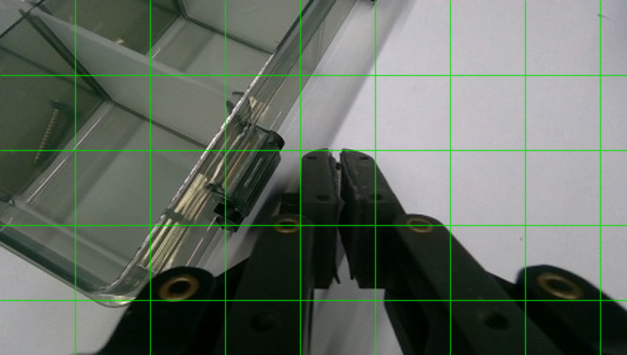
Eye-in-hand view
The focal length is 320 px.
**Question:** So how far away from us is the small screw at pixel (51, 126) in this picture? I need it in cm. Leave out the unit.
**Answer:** 10.6

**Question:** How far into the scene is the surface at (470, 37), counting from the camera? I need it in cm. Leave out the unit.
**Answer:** 14.4

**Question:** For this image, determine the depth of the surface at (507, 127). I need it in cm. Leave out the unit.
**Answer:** 12.7

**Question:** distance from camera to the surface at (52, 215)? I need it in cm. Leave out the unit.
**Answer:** 10.4

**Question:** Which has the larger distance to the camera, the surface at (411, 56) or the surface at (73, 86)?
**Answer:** surface at (411, 56)

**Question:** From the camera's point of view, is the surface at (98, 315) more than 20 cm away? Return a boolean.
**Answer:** False

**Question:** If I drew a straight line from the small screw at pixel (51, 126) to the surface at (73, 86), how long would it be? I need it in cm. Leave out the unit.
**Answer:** 1.5

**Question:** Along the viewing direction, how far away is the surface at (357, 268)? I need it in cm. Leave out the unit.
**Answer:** 8.0

